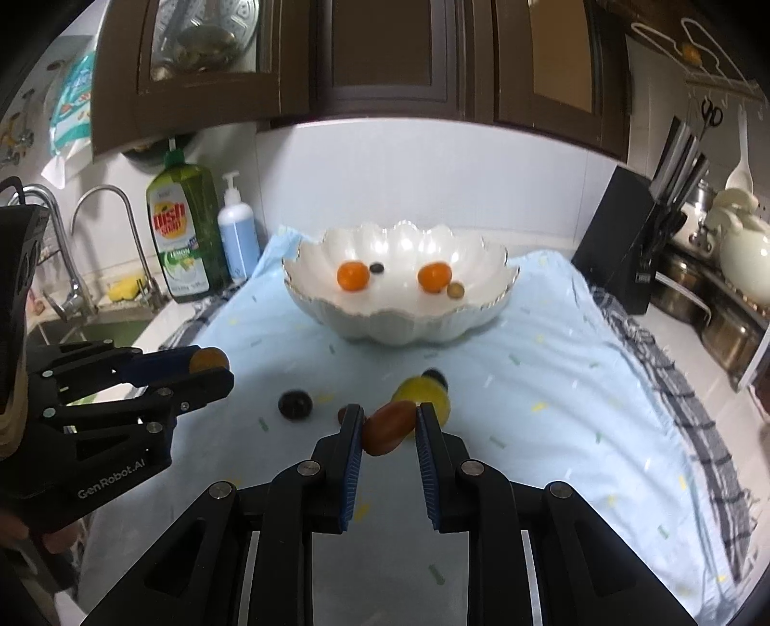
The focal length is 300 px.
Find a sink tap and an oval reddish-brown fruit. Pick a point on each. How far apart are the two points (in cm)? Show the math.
Sink tap: at (150, 294), depth: about 40.2 cm
Oval reddish-brown fruit: at (394, 420), depth: about 11.5 cm
Offset in the image plane: about 44.1 cm
Depth offset = 40.2 - 11.5 = 28.7 cm
Total distance = sqrt(offset in the image plane^2 + depth offset^2) = sqrt(44.1^2 + 28.7^2) = 52.6 cm
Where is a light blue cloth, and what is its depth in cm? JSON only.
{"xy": [549, 396], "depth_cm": 24.7}
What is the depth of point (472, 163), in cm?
41.8
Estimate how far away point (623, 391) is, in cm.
23.9
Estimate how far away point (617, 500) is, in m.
0.151
